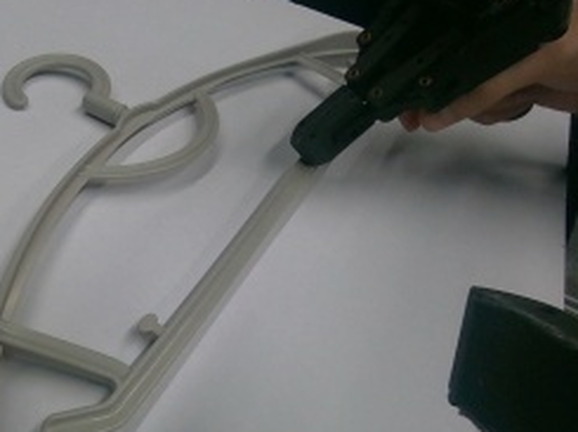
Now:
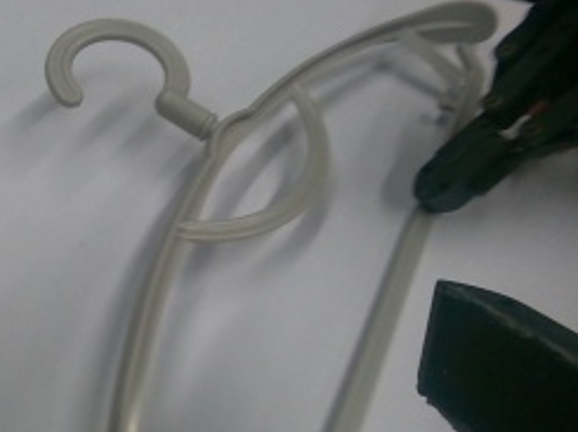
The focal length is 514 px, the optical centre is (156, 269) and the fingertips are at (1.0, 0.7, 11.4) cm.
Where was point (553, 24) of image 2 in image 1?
[396, 20]
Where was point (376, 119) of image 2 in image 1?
[271, 110]
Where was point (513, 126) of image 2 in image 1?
[367, 95]
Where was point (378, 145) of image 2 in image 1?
[270, 126]
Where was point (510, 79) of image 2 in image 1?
[365, 58]
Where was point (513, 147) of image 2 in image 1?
[366, 107]
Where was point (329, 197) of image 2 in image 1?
[217, 156]
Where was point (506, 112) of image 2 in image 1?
[362, 82]
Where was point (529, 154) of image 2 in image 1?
[378, 114]
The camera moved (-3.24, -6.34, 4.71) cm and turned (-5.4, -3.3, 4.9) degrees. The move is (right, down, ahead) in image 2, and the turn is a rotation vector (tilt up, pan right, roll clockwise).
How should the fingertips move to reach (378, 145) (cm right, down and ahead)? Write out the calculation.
In image 1: (270, 126)
Lens distortion: small
Corrected for the turn = (270, 126) rotated by (5.4, 3.3, -4.9) degrees = (290, 59)
Parallax in x = 290 − 378 = -88 px
Pixels from centre = 290 − 156 = 134 px
Depth = (focal length × move right − pixels from centre × move ahead) / parallax = (514 × (-3.24) − 134 × 4.71) / (-88) = (-1665.36 − 631.14) / (-88) = -2296.5 / (-88) = 26.1 cm
Right of the camera ≈ 11.4 cm
Down from the camera ≈ -6.4 cm
Offset = (right, down, depth) − fingertips = (11.4, -6.4, 26.1) − (1.0, 0.7, 11.4) = (10.4, -7.1, 14.7) cm
If I closed now, would that point be between the fingertips? no
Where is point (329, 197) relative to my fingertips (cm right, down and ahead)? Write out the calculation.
In image 1: (217, 156)
Lens distortion: small
Corrected for the turn = (217, 156) rotated by (5.4, 3.3, -4.9) degrees = (237, 97)
Parallax in y = 97 − 197 = -100 px
Pixels from centre = 97 − 269 = -172 px
Depth = (focal length × move down − pixels from centre × move ahead) / parallax = (514 × (-6.34) − (-172) × 4.71) / (-100) = (-3258.76 − (-810.12)) / (-100) = -2448.64 / (-100) = 24.5 cm
Right of the camera = (x − centre x) × depth / focal length = (329 − 156) × 24.5 / 514 = 8.2 cm
Down from the camera = (y − centre y) × depth / focal length = (197 − 269) × 24.5 / 514 = -3.4 cm
Offset = (right, down, depth) − fingertips = (8.2, -3.4, 24.5) − (1.0, 0.7, 11.4) = (7.2, -4.1, 13.1) cm
If I closed now, would that point be between the fingertips? no
